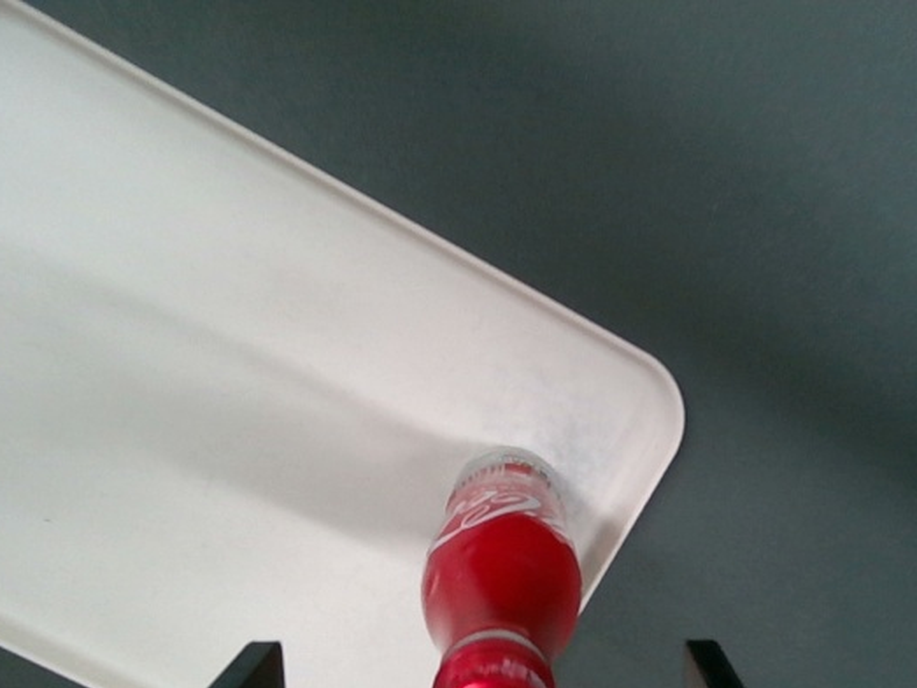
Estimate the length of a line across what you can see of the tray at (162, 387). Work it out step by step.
Real size ~ 27.3 cm
Edges: (60, 673), (338, 181)
Size in the image = sqrt((338 - 60)**2 + (673 - 181)**2) = 565 px
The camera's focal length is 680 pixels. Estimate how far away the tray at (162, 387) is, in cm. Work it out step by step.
Depth = focal length * real size / size in the image = 680 * 27.3 / 565 = 32.9 cm
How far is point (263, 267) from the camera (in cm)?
30.3
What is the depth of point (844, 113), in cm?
30.0
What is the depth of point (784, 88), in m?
0.298
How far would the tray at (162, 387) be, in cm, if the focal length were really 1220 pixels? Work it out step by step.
Depth = focal length * real size / size in the image = 1220 * 27.3 / 565 = 58.9 cm
